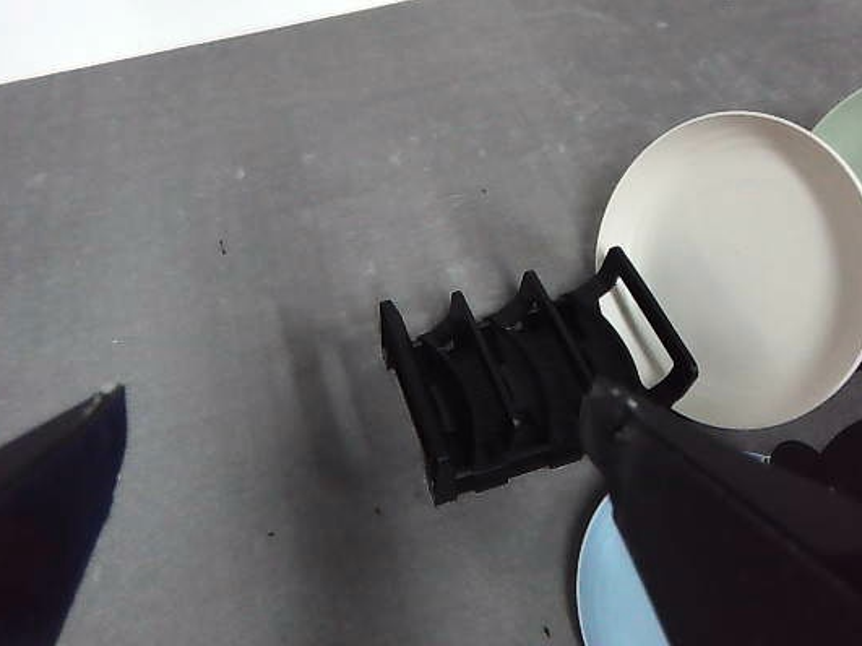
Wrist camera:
How deep is the blue plate at pixel (606, 588) relative to the fingertips, in the gripper's pointing direction, in centimeters? No need to be exact. Number only.
24
What's the end-effector-frame vertical offset between the gripper's line and the blue plate at pixel (606, 588), in centimeters? No need to be exact. Number only. Use signs: + is down.
28
is the blue plate at pixel (606, 588) more right than the gripper fingers
Write 1 for yes and 0 for no.
1
